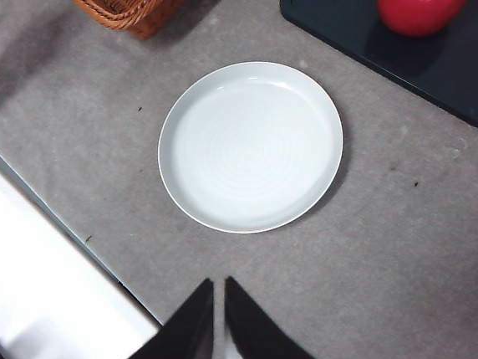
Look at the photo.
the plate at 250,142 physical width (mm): 186
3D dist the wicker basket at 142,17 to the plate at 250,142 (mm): 176
